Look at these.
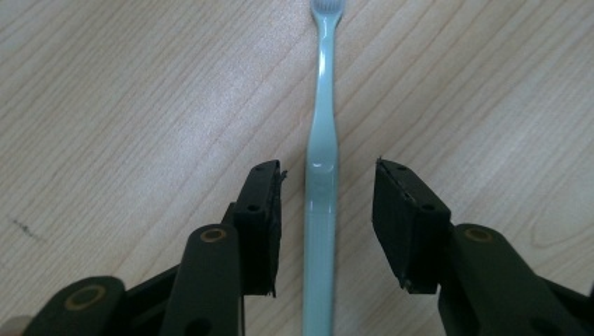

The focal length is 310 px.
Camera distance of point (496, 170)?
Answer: 12.4 cm
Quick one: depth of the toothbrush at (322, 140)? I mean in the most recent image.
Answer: 12.0 cm
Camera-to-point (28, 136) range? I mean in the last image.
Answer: 12.4 cm
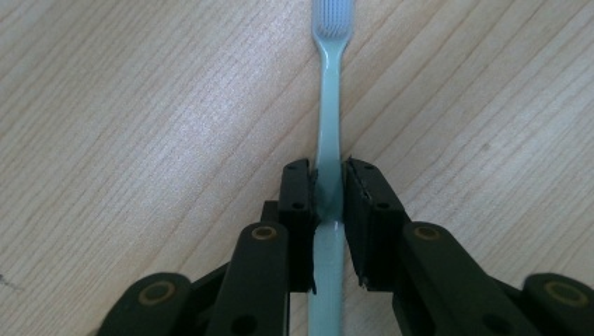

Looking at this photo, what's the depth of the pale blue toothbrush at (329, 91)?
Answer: 10.0 cm
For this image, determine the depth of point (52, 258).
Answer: 11.6 cm
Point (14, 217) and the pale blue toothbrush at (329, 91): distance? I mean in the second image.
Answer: 12.5 cm
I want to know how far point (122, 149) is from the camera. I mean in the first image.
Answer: 12.4 cm
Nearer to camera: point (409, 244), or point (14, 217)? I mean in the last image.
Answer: point (409, 244)
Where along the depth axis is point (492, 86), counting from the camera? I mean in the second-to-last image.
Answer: 11.8 cm
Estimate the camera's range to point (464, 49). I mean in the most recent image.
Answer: 9.9 cm
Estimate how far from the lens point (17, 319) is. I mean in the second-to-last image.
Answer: 13.8 cm
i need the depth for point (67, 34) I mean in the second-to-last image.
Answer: 11.7 cm
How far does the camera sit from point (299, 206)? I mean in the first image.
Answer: 12.8 cm
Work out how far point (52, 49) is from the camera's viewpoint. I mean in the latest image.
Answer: 10.0 cm
